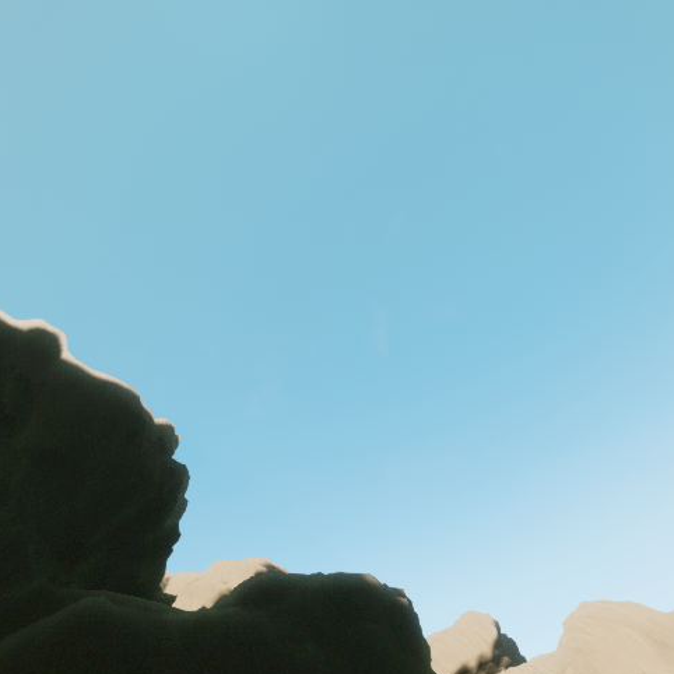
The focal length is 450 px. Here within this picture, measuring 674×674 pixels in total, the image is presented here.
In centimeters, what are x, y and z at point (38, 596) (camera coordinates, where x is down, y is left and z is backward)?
(1290, 1463, -2146)

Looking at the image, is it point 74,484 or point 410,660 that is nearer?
point 410,660

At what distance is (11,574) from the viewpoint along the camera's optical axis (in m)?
21.2

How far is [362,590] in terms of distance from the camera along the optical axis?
21.9 metres

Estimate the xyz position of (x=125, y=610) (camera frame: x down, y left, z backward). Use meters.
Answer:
(12.85, 9.82, -20.07)

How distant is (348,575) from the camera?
2280 centimetres

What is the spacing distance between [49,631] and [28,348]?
18583 millimetres

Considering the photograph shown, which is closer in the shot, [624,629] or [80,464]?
[80,464]

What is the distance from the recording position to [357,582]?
22346mm

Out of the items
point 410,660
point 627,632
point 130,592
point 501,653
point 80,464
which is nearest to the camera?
point 410,660

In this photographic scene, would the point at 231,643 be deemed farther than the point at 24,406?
No

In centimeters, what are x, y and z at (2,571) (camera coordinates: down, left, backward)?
(1126, 1585, -2090)

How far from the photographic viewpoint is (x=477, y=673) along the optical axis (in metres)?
68.0

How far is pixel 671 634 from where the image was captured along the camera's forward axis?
5341 cm

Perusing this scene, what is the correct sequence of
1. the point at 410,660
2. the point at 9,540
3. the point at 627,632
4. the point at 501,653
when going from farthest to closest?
the point at 501,653, the point at 627,632, the point at 9,540, the point at 410,660

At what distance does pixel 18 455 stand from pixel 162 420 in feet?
52.5

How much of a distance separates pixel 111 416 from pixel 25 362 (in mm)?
6427

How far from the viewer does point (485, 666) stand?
226 ft

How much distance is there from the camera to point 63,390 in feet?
104

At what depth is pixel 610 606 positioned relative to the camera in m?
61.3

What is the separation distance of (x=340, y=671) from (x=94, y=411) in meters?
25.1

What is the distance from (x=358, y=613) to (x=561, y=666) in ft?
200

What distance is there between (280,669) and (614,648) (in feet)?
207
